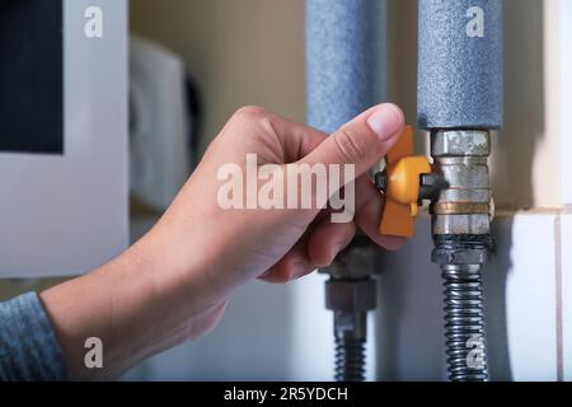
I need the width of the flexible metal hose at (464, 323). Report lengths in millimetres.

Somewhere near 20 mm.

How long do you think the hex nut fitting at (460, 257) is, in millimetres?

That's around 29 mm.

